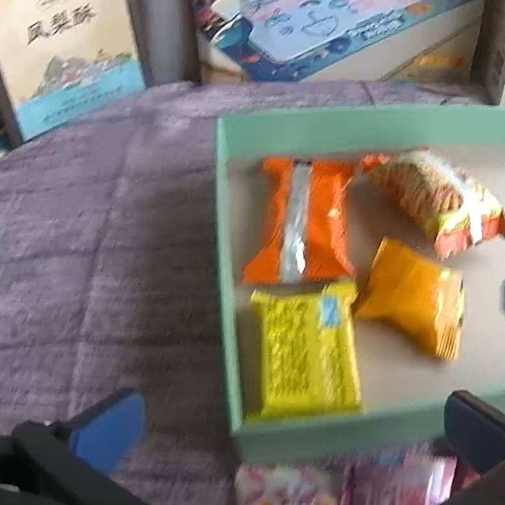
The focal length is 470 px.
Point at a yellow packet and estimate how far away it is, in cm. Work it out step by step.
Pixel: (304, 357)
Opposite edges: (258, 351), (355, 348)
Apparent size = √((355 − 258)² + (351 − 348)²) = 97 px
Actual size ≈ 5.2 cm
Distance = focal length × actual size ÷ apparent size = 470 × 5.2 ÷ 97 = 25.2 cm
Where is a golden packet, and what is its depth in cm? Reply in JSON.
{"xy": [414, 297], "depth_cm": 27.2}
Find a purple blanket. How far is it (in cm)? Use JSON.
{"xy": [65, 253], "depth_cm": 32.9}
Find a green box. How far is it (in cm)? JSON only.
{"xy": [350, 430], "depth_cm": 20.4}
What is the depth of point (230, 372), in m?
0.208
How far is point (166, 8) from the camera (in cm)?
41.6
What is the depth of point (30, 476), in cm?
7.8
